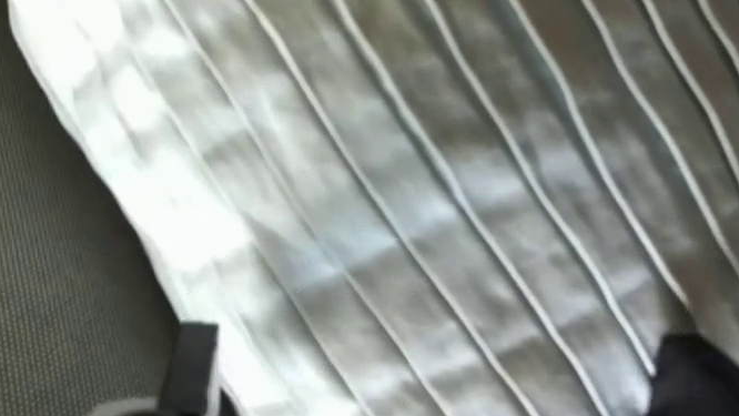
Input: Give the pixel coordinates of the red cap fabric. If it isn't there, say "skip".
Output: skip
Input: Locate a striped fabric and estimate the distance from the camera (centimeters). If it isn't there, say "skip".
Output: (438,219), 16.8 centimetres
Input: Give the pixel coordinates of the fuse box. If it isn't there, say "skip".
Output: skip
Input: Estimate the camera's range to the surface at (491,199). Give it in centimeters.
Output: 16.9 centimetres.
